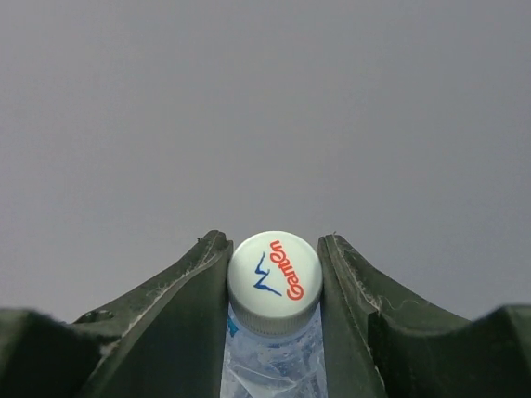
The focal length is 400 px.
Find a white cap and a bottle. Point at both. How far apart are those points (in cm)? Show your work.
White cap: pixel (273, 264), depth ≈ 12.3 cm
Bottle: pixel (270, 318), depth ≈ 11.5 cm
Offset in the image plane ≈ 1.4 cm
Depth offset = 12.3 - 11.5 = 0.8 cm
Total distance = sqrt(offset in the image plane^2 + depth offset^2) = sqrt(1.4^2 + 0.8^2) = 1.6 cm
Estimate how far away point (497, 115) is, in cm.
48.4
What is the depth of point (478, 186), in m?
0.526
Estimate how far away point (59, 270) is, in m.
0.644
